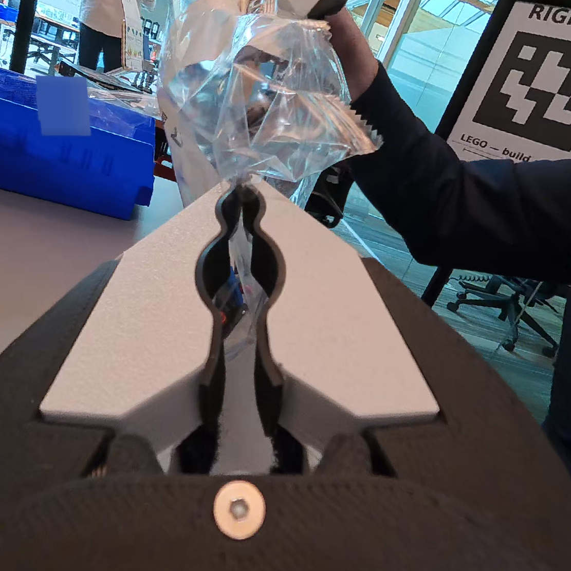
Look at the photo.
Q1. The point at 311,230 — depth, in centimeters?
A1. Around 10.5 centimeters

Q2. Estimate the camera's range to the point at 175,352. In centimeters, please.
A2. Around 7.4 centimeters

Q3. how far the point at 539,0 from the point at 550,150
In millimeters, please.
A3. Around 234 millimeters

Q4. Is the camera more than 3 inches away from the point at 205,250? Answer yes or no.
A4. Yes

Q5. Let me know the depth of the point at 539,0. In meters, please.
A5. Around 0.631 meters

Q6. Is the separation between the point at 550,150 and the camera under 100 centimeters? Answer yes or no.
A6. Yes

